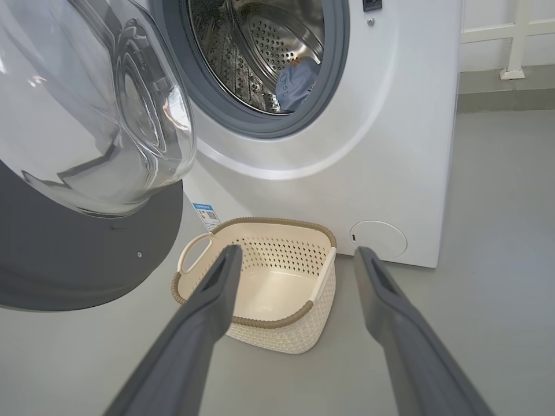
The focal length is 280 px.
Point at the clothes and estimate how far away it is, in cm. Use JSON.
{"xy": [295, 81], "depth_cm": 52.5}
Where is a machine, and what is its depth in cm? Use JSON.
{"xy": [381, 144], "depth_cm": 39.4}
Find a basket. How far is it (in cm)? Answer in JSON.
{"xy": [266, 323], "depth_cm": 36.5}
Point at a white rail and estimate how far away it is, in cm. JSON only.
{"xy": [514, 35], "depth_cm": 77.5}
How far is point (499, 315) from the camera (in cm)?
42.2
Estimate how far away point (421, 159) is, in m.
0.384
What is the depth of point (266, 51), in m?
0.679
